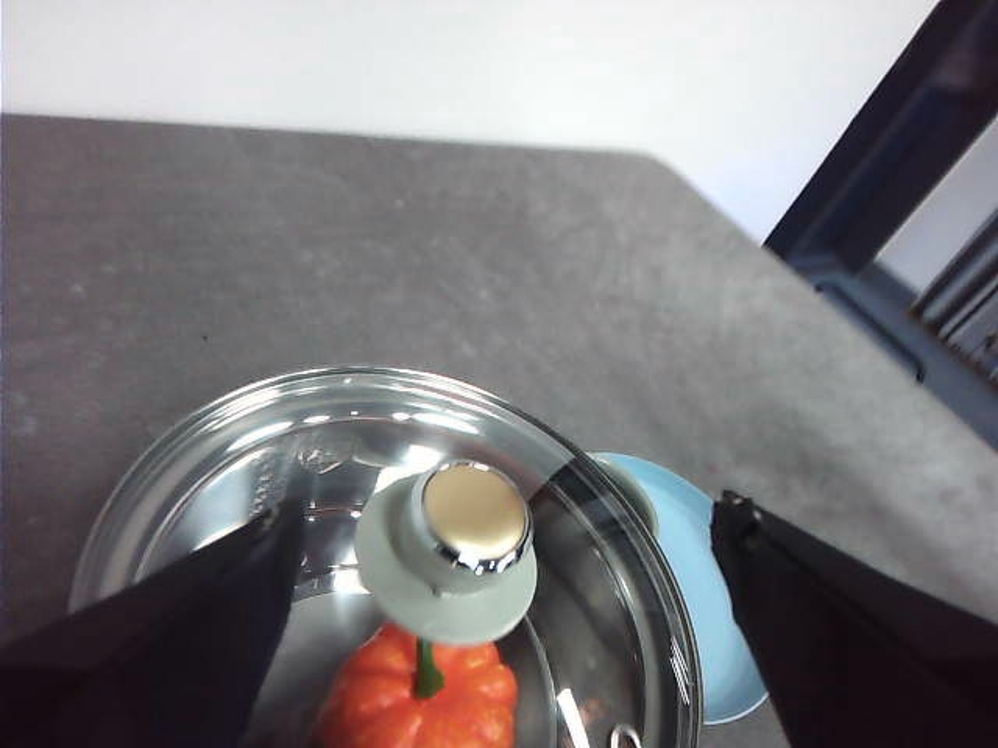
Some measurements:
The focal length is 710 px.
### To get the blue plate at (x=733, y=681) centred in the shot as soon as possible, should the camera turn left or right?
right

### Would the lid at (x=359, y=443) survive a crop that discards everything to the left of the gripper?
no

